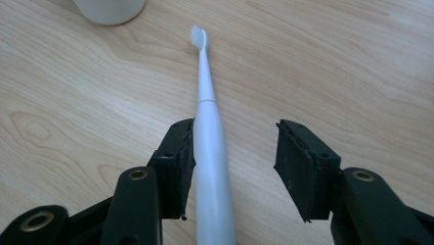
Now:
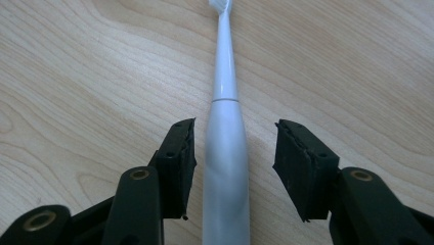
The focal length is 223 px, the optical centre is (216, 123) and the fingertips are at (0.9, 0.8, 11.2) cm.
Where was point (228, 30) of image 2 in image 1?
[206, 58]
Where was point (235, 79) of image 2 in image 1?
[213, 89]
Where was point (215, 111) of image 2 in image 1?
[199, 111]
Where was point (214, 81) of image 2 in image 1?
[199, 92]
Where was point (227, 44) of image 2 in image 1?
[205, 65]
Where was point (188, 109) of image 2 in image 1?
[183, 115]
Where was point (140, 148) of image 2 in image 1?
[147, 144]
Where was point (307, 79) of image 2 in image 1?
[265, 88]
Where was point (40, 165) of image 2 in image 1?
[69, 161]
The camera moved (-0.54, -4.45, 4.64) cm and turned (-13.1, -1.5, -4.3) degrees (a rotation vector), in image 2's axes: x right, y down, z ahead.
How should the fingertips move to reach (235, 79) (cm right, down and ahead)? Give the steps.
Same point in image 1: (213, 89)
Lens distortion: small
With the camera's turn undone = (213, 89) rotated by (13.1, 1.5, 4.3) degrees = (224, 34)
Parallax in y = 34 − 79 = -45 px
Pixels from centre = 34 − 123 = -89 px
Depth = (focal length × move down − pixels from centre × move ahead) ÷ parallax = (223 × (-4.45) − (-89) × 4.64) ÷ (-45) = (-992.35 − (-412.96)) ÷ (-45) = -579.39 ÷ (-45) = 12.9 cm
Right of the camera = (x − centre x) × depth ÷ focal length = (235 − 216) × 12.9 ÷ 223 = 1.1 cm
Down from the camera = (y − centre y) × depth ÷ focal length = (79 − 123) × 12.9 ÷ 223 = -2.5 cm
Offset = (right, down, depth) − fingertips = (1.1, -2.5, 12.9) − (0.9, 0.8, 11.2) = (0.2, -3.3, 1.7) cm
Between the fingers? no
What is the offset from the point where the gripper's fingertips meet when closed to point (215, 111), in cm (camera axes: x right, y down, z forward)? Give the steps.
Same point in image 1: (199, 111)
Lens distortion: small
With the camera's turn undone = (199, 111) rotated by (13.1, 1.5, 4.3) degrees = (207, 57)
Parallax in y = 57 − 111 = -54 px
Pixels from centre = 57 − 123 = -66 px
Depth = (focal length × move down − pixels from centre × move ahead) ÷ parallax = (223 × (-4.45) − (-66) × 4.64) ÷ (-54) = (-992.35 − (-306.24)) ÷ (-54) = -686.11 ÷ (-54) = 12.7 cm
Right of the camera = (x − centre x) × depth ÷ focal length = (215 − 216) × 12.7 ÷ 223 = -0.1 cm
Down from the camera = (y − centre y) × depth ÷ focal length = (111 − 123) × 12.7 ÷ 223 = -0.7 cm
Offset = (right, down, depth) − fingertips = (-0.1, -0.7, 12.7) − (0.9, 0.8, 11.2) = (-1.0, -1.5, 1.5) cm
Between the fingers? no
